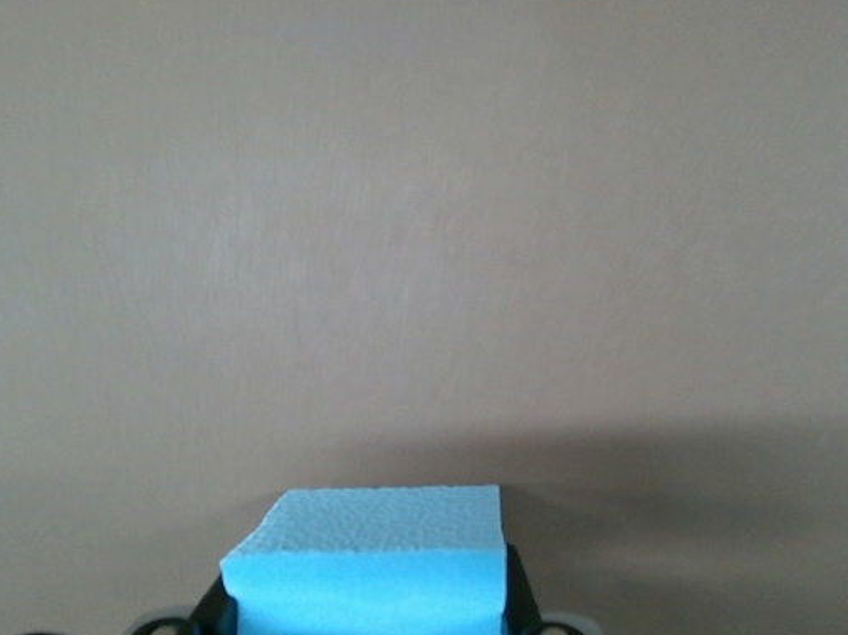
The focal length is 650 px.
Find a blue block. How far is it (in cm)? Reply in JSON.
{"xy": [371, 590], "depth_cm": 12.7}
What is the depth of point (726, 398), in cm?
18.2
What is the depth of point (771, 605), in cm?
18.0
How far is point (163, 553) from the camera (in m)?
0.194
